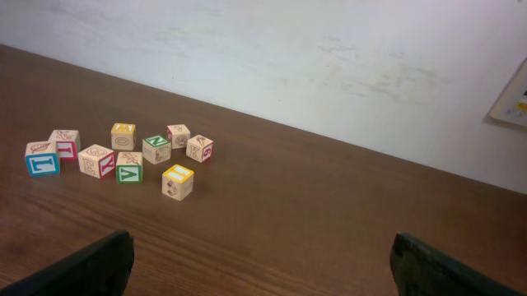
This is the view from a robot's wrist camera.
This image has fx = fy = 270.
* **gripper advance to level with the blue-edged block at 43,163:** 21.5 centimeters
* **left or right the blue-edged block at 43,163:** left
